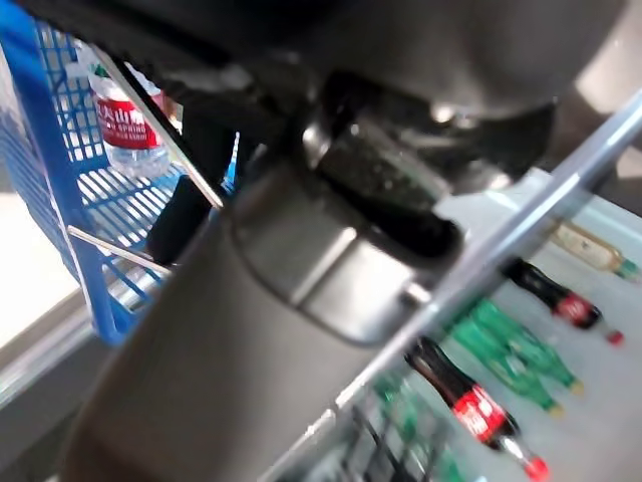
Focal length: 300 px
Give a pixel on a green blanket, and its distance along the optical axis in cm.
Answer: This image doesn't seem to have a green blanket in it.
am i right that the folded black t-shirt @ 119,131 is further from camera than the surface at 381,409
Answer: There isn't a folded black t-shirt in this view.
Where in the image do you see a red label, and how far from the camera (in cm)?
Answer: 125,126, 28.6 cm
